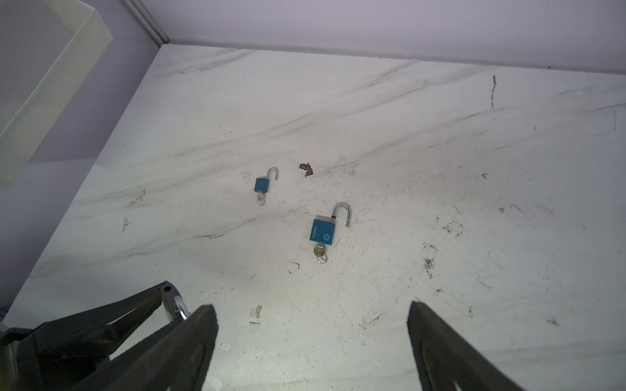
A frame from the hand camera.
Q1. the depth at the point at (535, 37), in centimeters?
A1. 38.2 centimeters

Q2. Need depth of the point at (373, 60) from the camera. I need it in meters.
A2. 0.479 meters

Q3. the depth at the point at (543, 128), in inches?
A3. 14.6 inches

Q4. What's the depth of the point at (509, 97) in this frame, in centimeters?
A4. 39.8 centimeters

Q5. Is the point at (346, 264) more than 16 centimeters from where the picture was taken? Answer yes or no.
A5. Yes

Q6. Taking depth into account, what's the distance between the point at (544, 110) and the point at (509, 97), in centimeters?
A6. 5.6 centimeters

